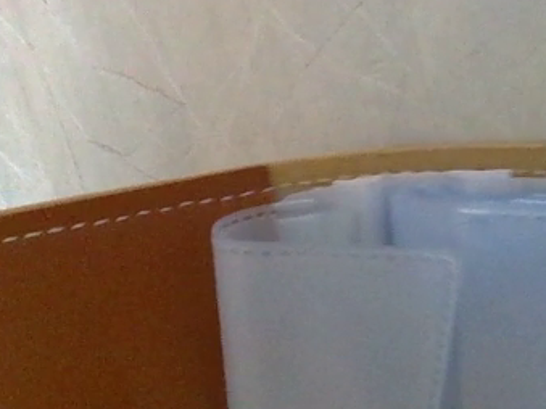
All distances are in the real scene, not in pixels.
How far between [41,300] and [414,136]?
58 millimetres

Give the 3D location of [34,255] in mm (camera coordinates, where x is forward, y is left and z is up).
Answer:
(86, 33, -7)

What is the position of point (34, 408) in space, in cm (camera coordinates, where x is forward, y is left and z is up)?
(8.9, 3.5, -3.0)

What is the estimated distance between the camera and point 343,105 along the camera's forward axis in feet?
0.322

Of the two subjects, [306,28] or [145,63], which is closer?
[306,28]

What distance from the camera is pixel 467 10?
3.29 inches

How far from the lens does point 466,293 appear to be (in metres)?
0.099

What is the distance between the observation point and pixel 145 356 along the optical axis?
0.315ft

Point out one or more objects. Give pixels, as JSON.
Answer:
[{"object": "clear pocket", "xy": [334, 340]}]

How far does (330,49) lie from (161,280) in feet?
0.142

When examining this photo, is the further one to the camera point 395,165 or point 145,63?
point 145,63

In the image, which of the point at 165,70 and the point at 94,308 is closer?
the point at 94,308

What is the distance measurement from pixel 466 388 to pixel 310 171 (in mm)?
43

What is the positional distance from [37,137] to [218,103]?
63 millimetres

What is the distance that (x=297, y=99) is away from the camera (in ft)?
0.339

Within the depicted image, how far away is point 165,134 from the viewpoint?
125 mm

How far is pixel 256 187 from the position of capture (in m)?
0.102

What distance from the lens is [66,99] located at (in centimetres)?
14.3
